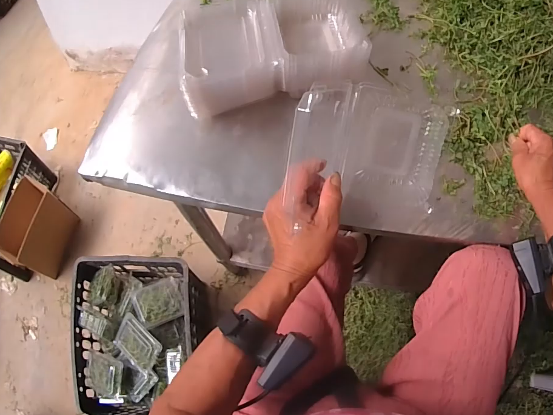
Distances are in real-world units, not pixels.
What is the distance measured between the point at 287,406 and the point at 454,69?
1.812ft

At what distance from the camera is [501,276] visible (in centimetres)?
36.9

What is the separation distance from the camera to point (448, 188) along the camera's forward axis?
433 millimetres

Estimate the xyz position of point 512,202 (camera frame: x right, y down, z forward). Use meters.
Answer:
(0.303, -0.002, 0.415)

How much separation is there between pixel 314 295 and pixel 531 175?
35.0 centimetres

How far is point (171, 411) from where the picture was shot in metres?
0.31

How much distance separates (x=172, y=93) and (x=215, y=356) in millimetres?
350

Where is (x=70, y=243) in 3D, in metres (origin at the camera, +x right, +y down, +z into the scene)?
(-0.829, 0.156, 1.310)

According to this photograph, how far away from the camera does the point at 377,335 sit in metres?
1.09

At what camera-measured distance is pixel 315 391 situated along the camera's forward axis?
45.9 cm

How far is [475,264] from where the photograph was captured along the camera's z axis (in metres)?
0.39

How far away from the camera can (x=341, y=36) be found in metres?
0.46

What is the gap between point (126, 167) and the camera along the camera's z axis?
0.47 m

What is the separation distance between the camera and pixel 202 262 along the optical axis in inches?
49.62

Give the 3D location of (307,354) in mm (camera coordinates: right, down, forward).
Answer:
(25, 152, 367)
